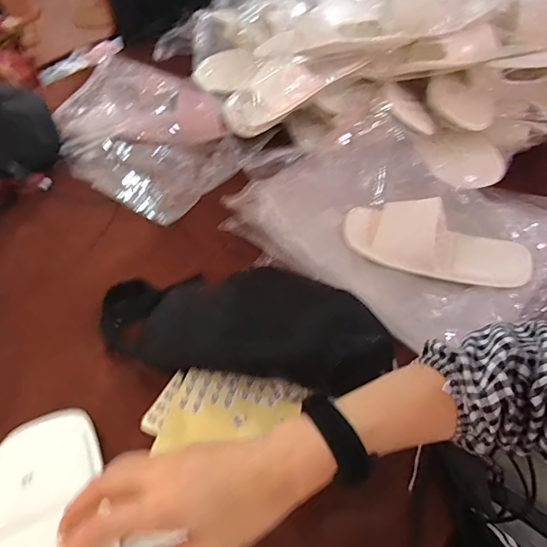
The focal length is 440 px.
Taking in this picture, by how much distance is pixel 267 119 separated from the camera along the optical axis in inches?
27.47

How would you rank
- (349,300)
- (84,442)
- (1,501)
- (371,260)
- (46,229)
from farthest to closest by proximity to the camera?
(46,229) > (371,260) > (349,300) > (84,442) > (1,501)

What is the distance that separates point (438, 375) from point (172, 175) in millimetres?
513

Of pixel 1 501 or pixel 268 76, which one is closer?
pixel 1 501

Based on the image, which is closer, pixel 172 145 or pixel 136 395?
pixel 136 395

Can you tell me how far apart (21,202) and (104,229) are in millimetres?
130

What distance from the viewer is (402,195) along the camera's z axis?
0.637 metres

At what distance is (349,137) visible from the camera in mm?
636

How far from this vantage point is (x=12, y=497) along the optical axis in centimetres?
37.3

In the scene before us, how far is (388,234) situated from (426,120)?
20.0cm

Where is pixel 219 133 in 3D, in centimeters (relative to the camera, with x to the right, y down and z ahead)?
(-9.2, -23.8, 75.1)

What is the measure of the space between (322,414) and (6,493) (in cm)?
28.6

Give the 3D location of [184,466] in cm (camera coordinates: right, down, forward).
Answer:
(-5.8, 12.7, 28.5)

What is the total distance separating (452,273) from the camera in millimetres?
545

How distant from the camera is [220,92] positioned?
79.5cm

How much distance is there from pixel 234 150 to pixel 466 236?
1.289 ft

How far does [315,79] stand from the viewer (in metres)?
0.634

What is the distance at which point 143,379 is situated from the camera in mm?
470

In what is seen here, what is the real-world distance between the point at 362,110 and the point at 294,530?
55.9cm

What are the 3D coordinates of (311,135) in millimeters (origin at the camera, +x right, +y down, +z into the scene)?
(60, -218, 691)

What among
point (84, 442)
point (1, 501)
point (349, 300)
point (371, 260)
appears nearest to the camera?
point (1, 501)

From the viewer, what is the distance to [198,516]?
0.854ft

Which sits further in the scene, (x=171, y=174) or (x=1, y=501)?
(x=171, y=174)
